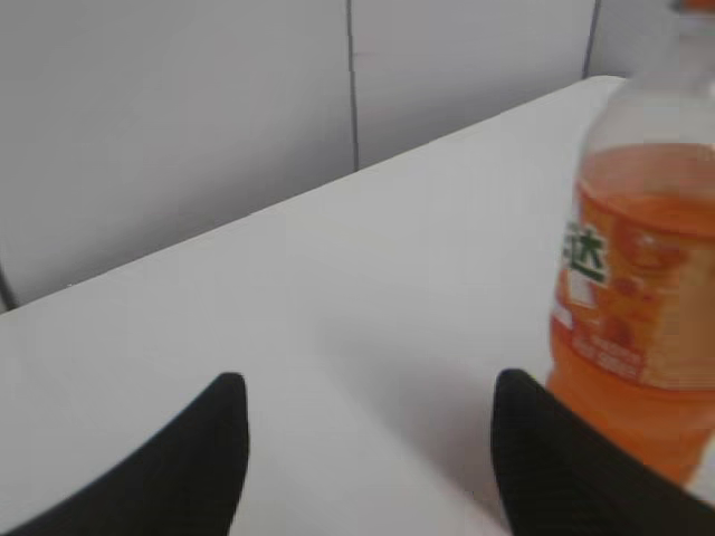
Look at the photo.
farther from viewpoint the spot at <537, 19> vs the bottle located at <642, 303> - The spot at <537, 19>.
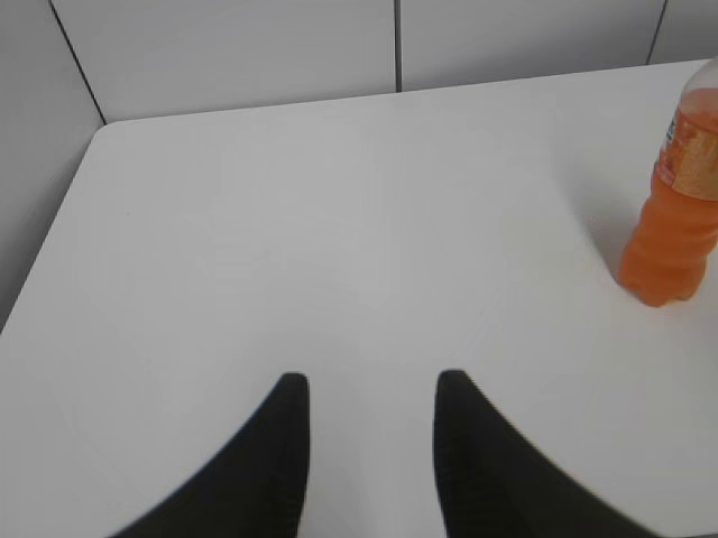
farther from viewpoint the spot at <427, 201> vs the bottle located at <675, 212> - The spot at <427, 201>.
